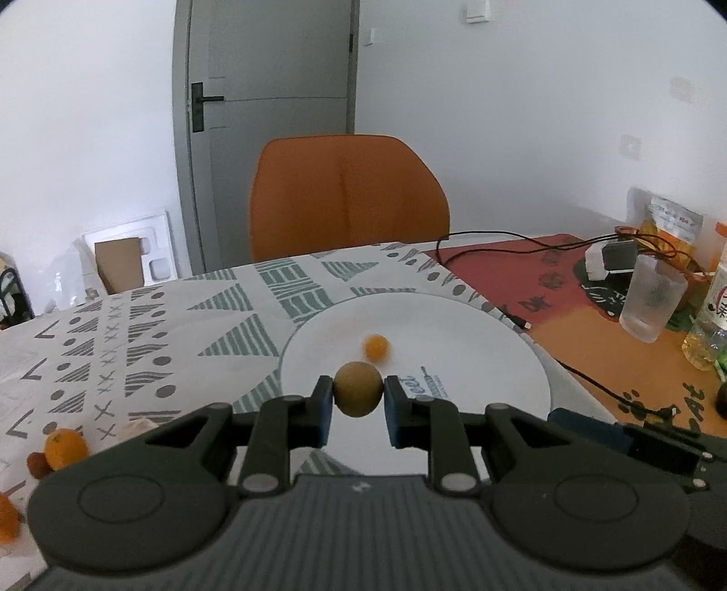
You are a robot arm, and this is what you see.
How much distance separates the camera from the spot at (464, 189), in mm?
Depth: 1061 millimeters.
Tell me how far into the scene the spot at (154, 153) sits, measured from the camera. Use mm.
Roughly 1216 millimeters from the viewpoint.
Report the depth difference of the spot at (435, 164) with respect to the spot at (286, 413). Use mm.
Around 1062 millimeters, I think.
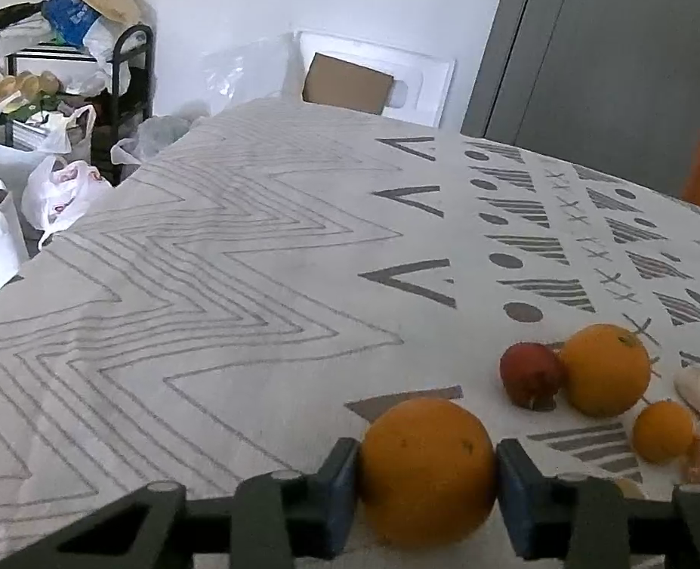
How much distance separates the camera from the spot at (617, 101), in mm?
Depth: 1489 millimeters.
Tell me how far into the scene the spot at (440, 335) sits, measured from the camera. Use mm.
Roughly 233 millimeters from the viewpoint.
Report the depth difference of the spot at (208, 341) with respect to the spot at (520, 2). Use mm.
Around -1183 millimeters, I think.
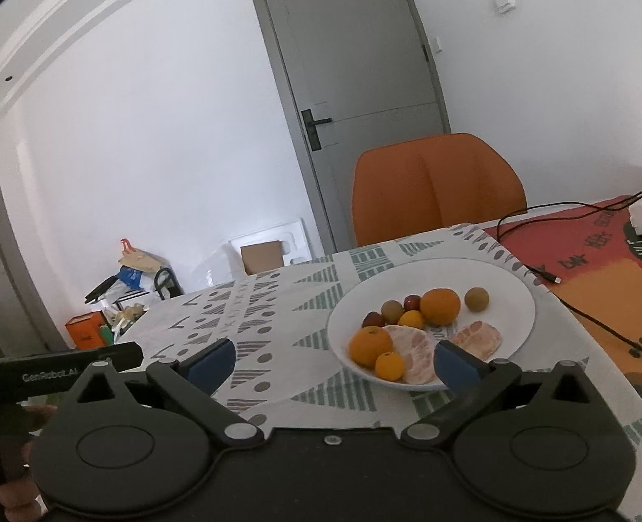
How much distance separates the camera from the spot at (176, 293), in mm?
Depth: 1928 millimeters.
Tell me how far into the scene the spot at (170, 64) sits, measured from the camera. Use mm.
Roughly 1453 millimeters from the viewpoint.
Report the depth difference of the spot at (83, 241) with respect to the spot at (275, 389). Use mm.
Around 1552 millimeters, I think.
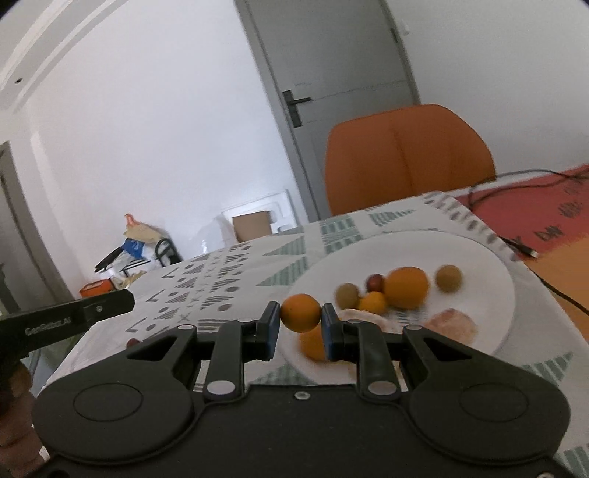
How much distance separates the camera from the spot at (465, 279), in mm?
Depth: 226 millimeters.
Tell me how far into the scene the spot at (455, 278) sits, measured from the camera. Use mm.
Roughly 226 millimeters from the viewpoint.
